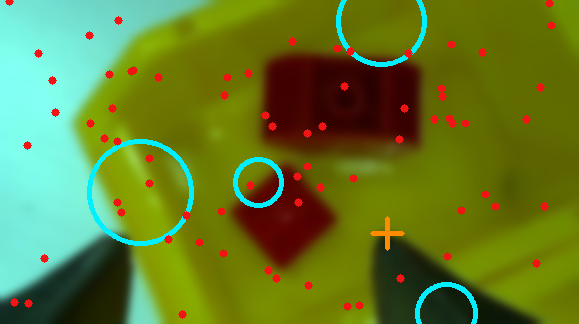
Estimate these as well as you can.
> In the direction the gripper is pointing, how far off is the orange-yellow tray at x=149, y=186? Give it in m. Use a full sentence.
Projected onto the approach axis, the distance from the fingertips to the orange-yellow tray at x=149, y=186 comes to 0.071 meters.
